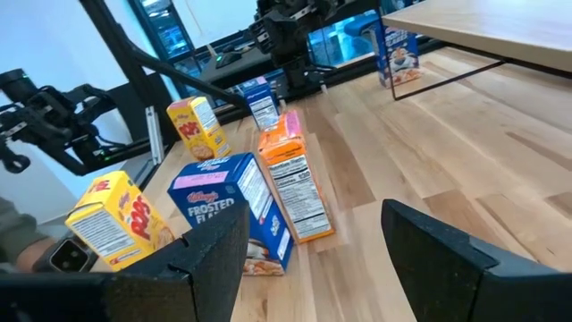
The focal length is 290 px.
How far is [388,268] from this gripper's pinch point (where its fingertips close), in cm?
18.2

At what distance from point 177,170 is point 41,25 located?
332.3cm

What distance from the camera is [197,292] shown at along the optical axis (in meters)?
0.06

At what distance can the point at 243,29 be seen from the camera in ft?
10.66

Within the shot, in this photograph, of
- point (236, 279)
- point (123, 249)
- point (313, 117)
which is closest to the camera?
point (236, 279)

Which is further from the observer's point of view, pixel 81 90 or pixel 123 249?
pixel 81 90

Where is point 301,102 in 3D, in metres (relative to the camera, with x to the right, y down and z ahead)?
(0.025, -0.141, 0.699)

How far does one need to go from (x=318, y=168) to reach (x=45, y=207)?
3365mm

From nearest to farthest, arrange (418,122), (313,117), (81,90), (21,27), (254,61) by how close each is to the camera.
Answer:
(418,122), (313,117), (81,90), (254,61), (21,27)

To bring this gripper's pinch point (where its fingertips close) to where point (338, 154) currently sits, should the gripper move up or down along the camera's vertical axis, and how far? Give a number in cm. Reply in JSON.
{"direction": "up", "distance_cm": 2.9}

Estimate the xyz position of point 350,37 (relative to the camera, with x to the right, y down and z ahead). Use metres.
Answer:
(0.597, -1.241, 2.890)

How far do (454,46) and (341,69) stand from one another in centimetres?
26.4

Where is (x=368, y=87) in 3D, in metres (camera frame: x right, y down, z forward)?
(0.170, -0.162, 0.636)

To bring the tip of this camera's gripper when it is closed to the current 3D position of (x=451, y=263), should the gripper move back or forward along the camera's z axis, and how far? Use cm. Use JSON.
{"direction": "back", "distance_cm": 4.3}

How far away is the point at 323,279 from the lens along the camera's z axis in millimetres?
268

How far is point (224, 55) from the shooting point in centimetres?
130.3

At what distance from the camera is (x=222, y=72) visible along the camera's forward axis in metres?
1.07

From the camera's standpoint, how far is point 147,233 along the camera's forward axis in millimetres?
325

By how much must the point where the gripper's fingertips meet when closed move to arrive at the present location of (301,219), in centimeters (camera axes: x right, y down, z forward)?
(0.0, 4.1, 18.8)

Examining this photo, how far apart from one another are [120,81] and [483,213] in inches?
156.46

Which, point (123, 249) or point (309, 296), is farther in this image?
point (123, 249)

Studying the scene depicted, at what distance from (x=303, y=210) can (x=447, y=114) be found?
293mm

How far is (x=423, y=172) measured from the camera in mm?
347

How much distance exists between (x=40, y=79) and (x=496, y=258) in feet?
12.24

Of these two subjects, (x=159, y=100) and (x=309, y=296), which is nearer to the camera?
(x=309, y=296)

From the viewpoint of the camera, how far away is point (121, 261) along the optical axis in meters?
0.30

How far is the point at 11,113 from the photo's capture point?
58.8 cm
